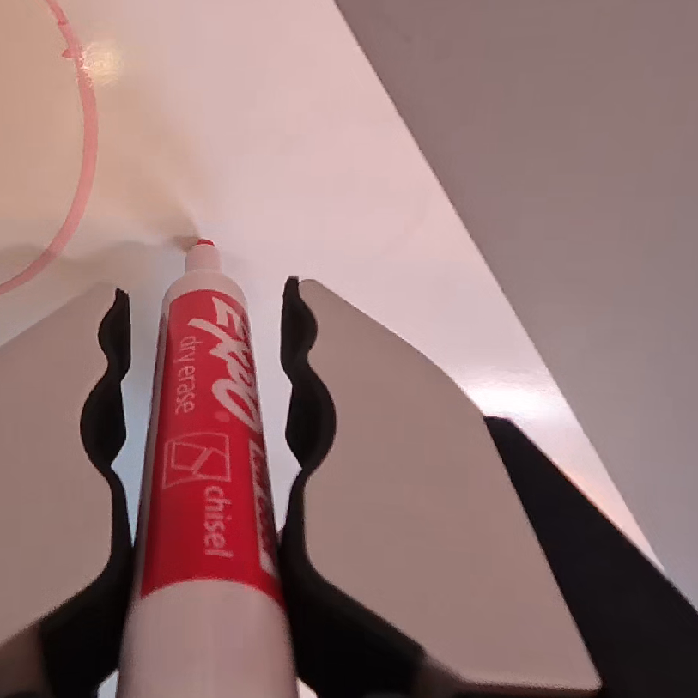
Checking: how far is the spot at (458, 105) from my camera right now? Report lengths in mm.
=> 172 mm
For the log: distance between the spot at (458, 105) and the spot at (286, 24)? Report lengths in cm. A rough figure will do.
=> 4 cm
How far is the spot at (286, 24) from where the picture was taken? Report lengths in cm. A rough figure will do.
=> 16 cm
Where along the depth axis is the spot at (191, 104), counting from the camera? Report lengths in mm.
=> 155 mm
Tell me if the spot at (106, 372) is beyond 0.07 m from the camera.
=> yes
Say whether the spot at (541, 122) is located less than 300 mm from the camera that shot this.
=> yes
